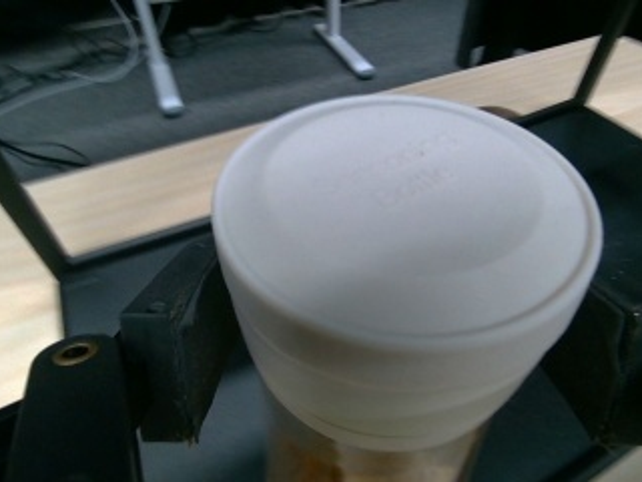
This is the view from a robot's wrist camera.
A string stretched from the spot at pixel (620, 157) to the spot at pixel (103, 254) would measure 33.8 cm.
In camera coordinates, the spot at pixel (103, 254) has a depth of 23.5 cm.
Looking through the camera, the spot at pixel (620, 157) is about 29.6 cm away.
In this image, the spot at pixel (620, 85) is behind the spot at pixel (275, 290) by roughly 33.7 cm.
